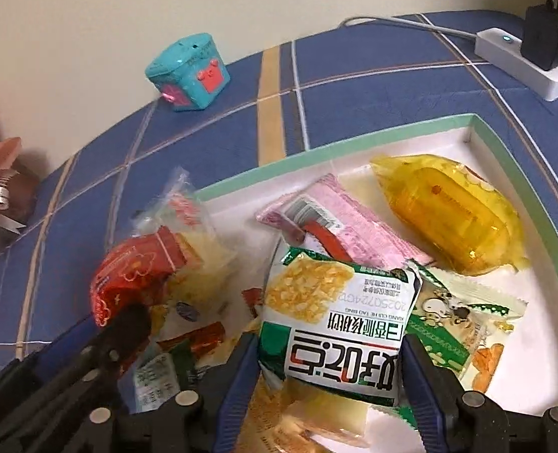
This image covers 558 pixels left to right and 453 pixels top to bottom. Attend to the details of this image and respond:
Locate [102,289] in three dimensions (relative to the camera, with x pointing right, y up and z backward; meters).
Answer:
(-0.088, -0.028, -0.132)

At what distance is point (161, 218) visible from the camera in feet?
0.655

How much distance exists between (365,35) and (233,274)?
35.3 cm

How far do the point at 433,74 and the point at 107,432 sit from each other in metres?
0.363

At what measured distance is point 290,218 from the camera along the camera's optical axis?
19.0 centimetres

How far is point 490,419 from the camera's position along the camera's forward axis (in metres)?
0.050

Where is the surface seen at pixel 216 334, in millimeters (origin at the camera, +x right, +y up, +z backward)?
(-43, -71, -195)

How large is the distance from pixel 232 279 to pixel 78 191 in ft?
1.192

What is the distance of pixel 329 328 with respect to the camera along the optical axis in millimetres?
107

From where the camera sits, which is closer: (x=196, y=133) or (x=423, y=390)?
(x=423, y=390)

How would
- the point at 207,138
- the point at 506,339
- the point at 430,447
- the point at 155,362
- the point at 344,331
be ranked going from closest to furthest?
the point at 430,447 < the point at 344,331 < the point at 506,339 < the point at 155,362 < the point at 207,138

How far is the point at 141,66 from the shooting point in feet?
1.361

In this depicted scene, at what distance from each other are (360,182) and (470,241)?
0.344 ft

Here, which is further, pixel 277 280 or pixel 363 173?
pixel 363 173

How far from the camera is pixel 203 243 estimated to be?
198 mm

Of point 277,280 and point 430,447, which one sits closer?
point 430,447

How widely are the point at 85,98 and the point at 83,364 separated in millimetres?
524

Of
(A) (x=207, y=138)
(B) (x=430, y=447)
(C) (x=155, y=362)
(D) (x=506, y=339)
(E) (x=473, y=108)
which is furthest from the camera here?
(A) (x=207, y=138)

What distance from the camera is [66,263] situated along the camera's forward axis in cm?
34.1

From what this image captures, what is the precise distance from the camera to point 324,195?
7.43 inches

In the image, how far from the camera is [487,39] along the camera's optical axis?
0.797 feet

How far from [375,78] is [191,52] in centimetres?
21.5

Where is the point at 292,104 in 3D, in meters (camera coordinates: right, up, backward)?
(0.011, 0.128, -0.306)
